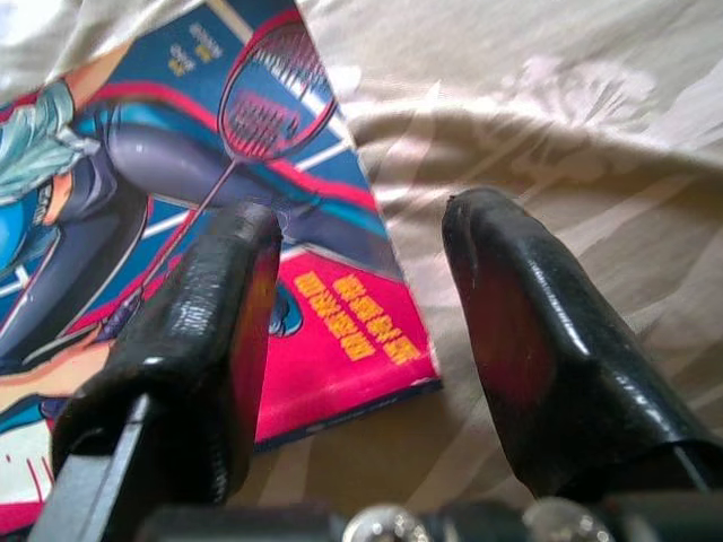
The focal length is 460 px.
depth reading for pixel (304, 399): 12 cm
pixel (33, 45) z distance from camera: 19 cm
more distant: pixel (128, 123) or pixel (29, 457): pixel (128, 123)
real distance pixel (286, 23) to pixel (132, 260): 10 cm
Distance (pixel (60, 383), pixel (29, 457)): 2 cm
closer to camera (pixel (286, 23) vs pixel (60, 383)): pixel (60, 383)
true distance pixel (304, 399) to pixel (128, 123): 12 cm
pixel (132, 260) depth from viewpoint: 14 cm
